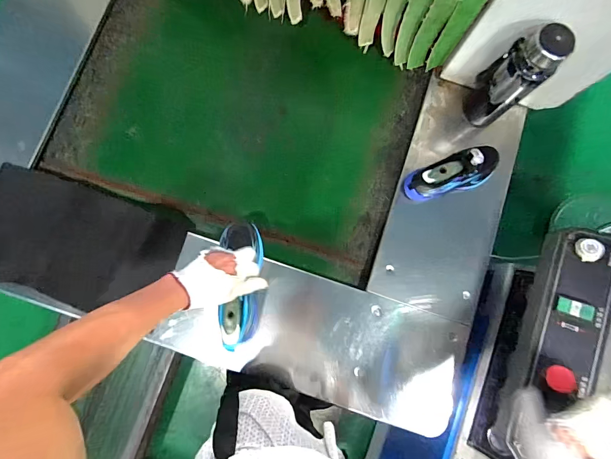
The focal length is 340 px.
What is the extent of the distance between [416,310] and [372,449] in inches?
30.80

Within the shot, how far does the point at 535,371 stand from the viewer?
0.590 meters

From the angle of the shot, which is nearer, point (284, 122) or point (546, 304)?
point (546, 304)

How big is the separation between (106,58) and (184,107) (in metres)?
0.209

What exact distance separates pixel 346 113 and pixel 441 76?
0.236m

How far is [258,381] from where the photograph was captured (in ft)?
2.113

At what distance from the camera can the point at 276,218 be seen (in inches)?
29.87

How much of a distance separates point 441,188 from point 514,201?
3.616 ft

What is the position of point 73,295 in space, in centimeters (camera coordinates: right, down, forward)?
(-47.6, 13.6, 69.3)

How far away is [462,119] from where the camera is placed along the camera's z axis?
0.797 meters

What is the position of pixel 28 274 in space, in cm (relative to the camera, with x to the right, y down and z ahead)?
(-56.8, 9.3, 69.3)

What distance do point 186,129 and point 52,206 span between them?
32.9 centimetres

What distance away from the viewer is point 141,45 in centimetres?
79.2

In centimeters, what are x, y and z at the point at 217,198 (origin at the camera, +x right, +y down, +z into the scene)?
(-19.8, -6.9, 76.1)

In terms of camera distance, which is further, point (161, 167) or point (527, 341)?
point (161, 167)

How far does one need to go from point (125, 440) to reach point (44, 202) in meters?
0.814

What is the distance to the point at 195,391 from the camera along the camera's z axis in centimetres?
132.0

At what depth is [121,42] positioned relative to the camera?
78.8cm

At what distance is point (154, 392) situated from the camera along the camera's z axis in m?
1.074

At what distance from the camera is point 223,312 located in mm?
612

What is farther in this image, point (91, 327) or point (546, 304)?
point (546, 304)

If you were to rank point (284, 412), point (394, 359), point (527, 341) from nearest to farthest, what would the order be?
point (284, 412) < point (527, 341) < point (394, 359)

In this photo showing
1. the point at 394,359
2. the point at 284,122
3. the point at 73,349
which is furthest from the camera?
the point at 284,122
